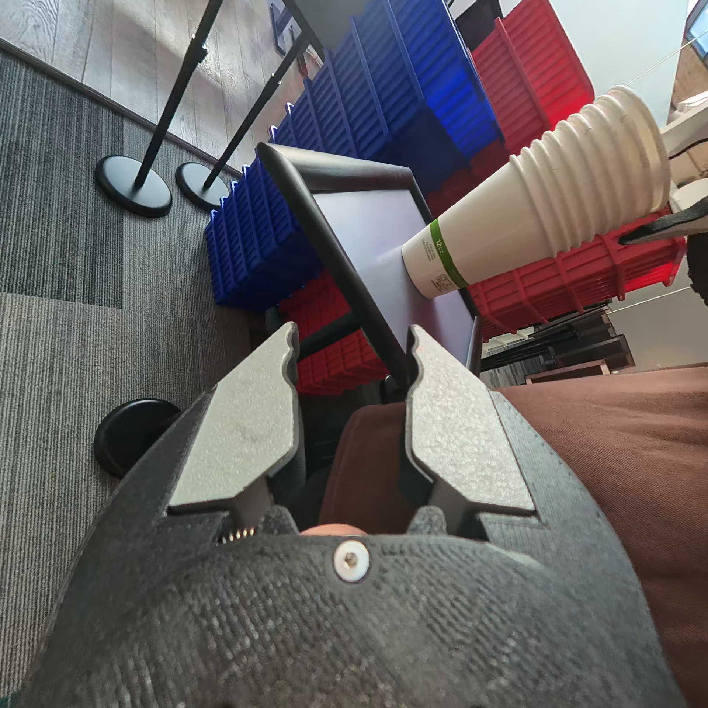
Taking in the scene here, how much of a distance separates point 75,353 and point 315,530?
3.545 ft

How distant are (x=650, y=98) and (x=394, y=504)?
8.483ft

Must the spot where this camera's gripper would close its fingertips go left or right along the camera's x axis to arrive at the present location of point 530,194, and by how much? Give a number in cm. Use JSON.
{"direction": "right", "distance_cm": 12.4}

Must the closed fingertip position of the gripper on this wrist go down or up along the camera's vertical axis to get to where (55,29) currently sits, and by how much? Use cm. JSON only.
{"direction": "up", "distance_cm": 120.6}

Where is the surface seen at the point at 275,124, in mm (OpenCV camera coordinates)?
(-528, -1550, 2002)

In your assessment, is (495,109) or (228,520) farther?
(495,109)

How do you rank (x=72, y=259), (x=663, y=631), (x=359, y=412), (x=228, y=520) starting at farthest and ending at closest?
(x=72, y=259), (x=359, y=412), (x=663, y=631), (x=228, y=520)

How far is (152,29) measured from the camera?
58.10 inches

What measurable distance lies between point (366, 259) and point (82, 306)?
1105 millimetres

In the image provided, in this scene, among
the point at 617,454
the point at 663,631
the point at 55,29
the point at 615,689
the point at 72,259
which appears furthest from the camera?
the point at 55,29

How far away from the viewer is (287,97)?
2.22 metres

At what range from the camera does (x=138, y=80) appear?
132.0 centimetres

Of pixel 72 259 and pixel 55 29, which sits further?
pixel 55 29

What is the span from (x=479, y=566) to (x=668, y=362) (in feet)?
9.56

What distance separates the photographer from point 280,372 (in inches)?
3.90

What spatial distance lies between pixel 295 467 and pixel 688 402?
359mm

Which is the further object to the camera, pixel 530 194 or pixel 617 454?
pixel 617 454

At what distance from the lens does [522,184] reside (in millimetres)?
213

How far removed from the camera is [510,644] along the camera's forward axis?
41mm

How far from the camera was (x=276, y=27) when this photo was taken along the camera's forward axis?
241.4 centimetres

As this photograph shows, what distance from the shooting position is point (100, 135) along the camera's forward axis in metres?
1.13

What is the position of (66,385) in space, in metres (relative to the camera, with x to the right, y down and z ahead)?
(-0.806, 0.088, 0.834)

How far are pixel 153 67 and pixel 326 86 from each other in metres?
1.21

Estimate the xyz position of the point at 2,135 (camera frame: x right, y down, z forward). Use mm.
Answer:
(-1076, -669, 910)

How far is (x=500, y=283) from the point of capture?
31.57 inches

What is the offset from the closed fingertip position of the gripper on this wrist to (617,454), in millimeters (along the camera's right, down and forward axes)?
(221, 99, 97)

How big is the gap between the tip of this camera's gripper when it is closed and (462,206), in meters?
0.17
